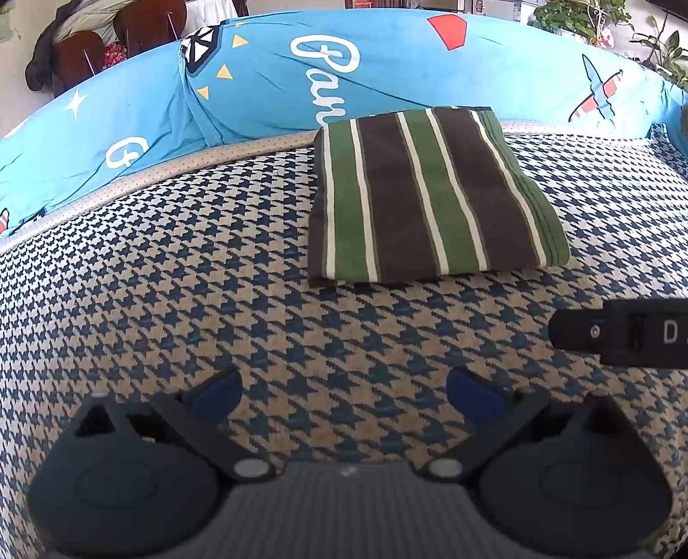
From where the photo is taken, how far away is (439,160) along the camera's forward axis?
0.271 meters

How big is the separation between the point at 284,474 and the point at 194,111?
421mm

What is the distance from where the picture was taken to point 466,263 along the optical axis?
0.217m

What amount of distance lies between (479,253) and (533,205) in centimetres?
7.0

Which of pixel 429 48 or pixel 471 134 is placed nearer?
pixel 471 134

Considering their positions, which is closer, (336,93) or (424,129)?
(424,129)

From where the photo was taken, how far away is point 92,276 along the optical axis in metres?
0.266

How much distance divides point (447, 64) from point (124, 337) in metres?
0.484

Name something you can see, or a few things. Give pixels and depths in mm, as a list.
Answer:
- blue printed bolster [262,82]: 350 mm

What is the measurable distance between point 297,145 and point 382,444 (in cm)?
33.7

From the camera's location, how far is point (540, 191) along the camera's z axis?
0.772ft

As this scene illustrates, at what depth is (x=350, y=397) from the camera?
184mm

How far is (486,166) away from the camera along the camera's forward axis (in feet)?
0.851

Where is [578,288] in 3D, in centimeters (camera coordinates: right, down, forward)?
(19.1, 0.5, 22.0)

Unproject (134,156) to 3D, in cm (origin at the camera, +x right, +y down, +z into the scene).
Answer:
(-28.6, -17.1, 36.1)

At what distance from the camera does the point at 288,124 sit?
0.384 meters

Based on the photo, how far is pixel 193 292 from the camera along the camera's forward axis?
0.242m
